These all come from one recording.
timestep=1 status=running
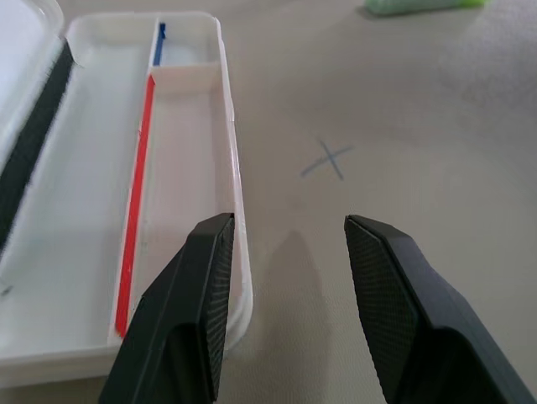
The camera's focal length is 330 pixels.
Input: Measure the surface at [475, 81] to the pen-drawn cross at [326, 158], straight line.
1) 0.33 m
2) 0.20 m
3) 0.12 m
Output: 3
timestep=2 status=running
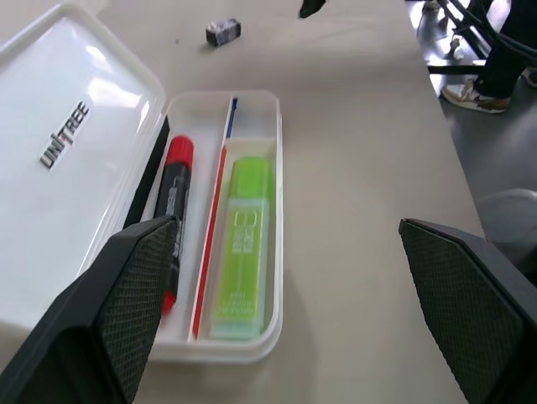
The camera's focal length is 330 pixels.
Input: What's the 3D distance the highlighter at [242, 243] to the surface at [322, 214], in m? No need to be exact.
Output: 0.05 m.
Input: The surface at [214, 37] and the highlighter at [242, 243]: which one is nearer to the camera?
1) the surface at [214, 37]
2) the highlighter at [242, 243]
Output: 2
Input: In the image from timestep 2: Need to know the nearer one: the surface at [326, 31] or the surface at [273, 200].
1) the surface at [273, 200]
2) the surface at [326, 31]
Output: 1
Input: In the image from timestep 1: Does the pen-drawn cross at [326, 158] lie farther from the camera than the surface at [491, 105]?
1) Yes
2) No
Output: 2
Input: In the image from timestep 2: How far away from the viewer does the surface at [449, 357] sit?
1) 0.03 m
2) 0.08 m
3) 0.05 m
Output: 2
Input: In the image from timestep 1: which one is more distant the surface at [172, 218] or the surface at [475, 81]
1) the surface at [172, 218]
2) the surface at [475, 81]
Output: 2
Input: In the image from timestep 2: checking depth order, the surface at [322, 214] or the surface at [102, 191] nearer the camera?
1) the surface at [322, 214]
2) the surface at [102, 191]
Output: 2
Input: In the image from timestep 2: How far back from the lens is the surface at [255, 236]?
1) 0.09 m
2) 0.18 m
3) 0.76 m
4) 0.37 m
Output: 2
